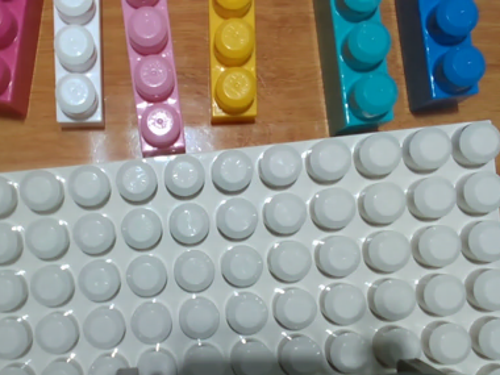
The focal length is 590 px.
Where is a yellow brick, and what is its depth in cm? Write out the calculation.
Pixel: (230, 96)
Endpoints: (211, 61), (256, 60)
Size in pixels = √((256 − 211)² + (61 − 60)²) = 45 px
Real size ≈ 3.0 cm
Depth = focal length × real size / size in pixels = 590 × 3.0 / 45 = 39.3 cm
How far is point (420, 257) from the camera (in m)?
0.39
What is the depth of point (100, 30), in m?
0.41
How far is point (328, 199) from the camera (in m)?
0.39
